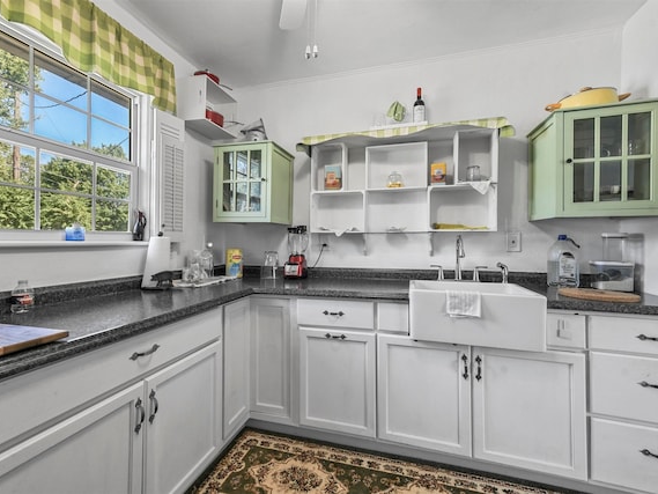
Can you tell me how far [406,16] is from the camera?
183 centimetres

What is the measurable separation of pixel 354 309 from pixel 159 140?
5.29ft

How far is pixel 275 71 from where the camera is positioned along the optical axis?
7.88ft

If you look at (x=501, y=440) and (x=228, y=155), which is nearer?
(x=501, y=440)

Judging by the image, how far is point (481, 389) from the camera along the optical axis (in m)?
1.55

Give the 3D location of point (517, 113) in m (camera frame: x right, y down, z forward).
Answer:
(1.27, -0.90, 2.12)

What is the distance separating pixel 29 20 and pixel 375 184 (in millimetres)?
1937

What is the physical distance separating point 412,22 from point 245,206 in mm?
1583

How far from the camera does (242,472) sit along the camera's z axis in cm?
156

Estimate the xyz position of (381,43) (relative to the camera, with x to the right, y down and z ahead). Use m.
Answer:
(0.35, -1.35, 2.08)

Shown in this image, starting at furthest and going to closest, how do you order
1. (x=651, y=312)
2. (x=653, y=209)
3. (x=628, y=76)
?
(x=628, y=76) → (x=653, y=209) → (x=651, y=312)

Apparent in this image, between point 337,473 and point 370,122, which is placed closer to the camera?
point 337,473

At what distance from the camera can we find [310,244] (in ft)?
8.11

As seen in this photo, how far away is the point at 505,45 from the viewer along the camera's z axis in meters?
2.12

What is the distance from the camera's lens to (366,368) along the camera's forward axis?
5.61 feet

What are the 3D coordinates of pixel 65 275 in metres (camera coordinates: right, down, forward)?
(-1.24, 0.14, 1.46)

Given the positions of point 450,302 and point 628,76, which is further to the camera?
point 628,76

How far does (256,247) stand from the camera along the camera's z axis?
2594 millimetres

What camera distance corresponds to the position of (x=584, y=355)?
4.69ft

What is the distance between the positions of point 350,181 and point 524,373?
5.28 feet

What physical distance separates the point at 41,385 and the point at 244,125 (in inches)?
92.3

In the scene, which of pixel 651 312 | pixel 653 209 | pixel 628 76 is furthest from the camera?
pixel 628 76

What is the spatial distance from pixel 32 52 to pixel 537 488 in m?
3.12
